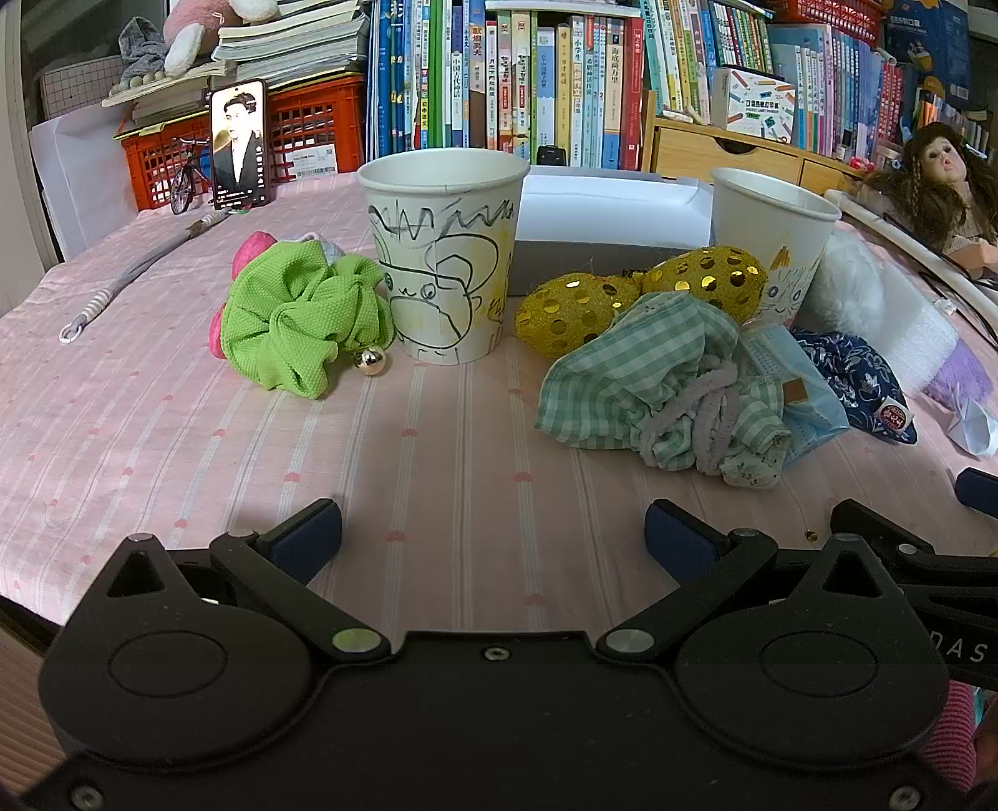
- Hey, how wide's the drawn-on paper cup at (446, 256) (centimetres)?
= 6.0
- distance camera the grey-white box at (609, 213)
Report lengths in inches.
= 15.9
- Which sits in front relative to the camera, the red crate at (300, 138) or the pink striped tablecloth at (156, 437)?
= pink striped tablecloth
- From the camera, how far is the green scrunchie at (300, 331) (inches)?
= 7.2
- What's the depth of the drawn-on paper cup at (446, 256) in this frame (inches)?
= 7.1
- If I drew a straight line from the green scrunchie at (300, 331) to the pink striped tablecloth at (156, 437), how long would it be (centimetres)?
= 9.0
